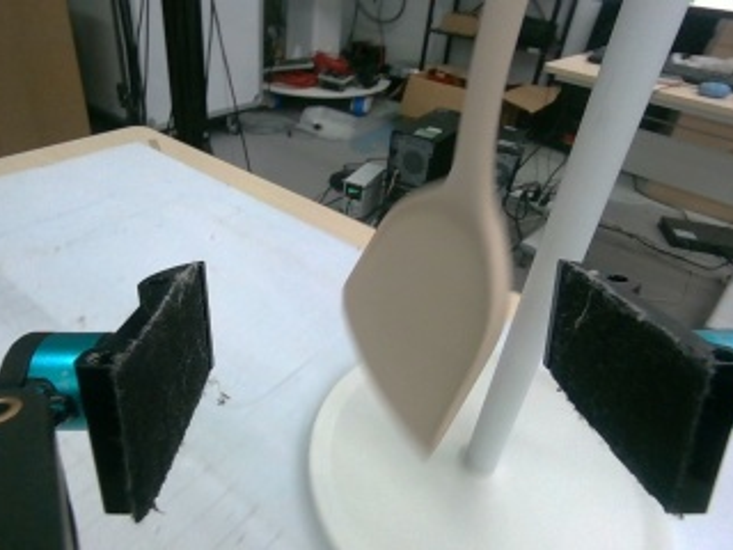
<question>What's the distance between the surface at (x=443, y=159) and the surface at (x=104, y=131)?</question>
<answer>Somewhere around 1.6 m.</answer>
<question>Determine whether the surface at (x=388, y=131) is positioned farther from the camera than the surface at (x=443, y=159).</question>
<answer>yes</answer>
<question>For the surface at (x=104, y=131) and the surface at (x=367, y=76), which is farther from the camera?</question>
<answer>the surface at (x=367, y=76)</answer>
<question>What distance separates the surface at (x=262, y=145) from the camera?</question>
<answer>Maybe 2.5 m.</answer>
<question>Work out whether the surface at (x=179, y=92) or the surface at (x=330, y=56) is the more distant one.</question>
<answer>That's the surface at (x=330, y=56).</answer>
